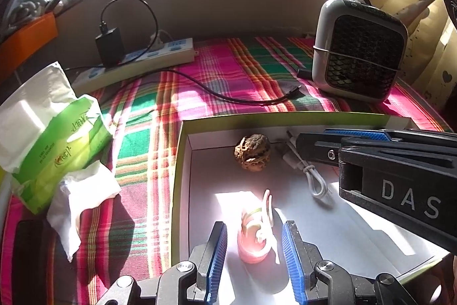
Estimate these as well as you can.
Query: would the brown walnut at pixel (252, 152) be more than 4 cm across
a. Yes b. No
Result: b. No
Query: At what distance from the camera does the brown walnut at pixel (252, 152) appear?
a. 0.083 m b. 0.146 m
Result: b. 0.146 m
